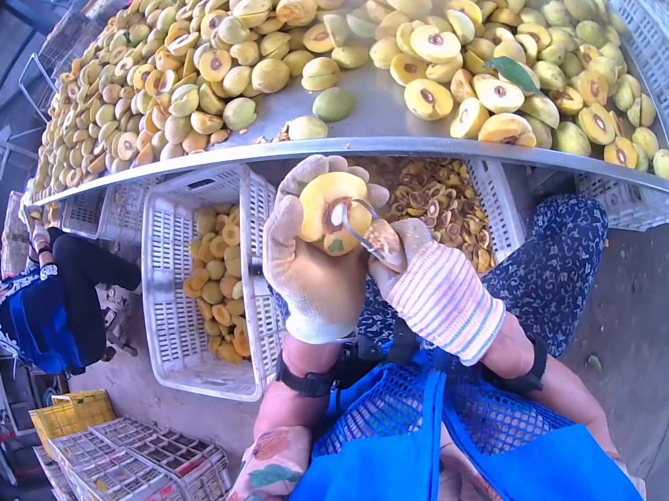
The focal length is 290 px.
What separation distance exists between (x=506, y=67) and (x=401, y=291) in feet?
1.16

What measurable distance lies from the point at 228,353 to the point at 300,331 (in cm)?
65.8

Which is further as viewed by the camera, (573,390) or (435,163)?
(435,163)

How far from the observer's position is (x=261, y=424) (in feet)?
0.91

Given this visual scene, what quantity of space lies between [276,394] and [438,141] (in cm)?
34.3

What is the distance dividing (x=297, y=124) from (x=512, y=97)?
0.31 m

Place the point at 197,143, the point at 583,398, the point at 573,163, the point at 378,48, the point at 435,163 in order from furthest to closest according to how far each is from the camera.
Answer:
the point at 435,163 > the point at 197,143 > the point at 378,48 > the point at 573,163 > the point at 583,398

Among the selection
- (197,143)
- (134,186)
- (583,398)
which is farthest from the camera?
(134,186)

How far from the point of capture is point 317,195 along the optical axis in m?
0.21

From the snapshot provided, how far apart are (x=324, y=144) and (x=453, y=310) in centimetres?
26.8

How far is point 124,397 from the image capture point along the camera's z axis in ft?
3.17

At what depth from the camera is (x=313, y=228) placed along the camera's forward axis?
0.21 m

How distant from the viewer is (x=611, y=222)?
0.54 meters

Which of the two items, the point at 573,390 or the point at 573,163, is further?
the point at 573,163

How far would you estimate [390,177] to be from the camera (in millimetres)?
707

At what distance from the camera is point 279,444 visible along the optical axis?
23.0 centimetres

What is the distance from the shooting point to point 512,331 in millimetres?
193

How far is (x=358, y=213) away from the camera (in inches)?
8.71

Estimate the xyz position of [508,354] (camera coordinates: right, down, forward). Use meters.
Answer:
(0.136, 0.084, 0.184)

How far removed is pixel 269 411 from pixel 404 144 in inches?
13.80

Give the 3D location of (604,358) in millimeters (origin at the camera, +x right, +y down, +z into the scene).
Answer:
(846, 354, 544)

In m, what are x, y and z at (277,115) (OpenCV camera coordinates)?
(-0.102, -0.232, 0.449)

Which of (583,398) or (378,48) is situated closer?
(583,398)
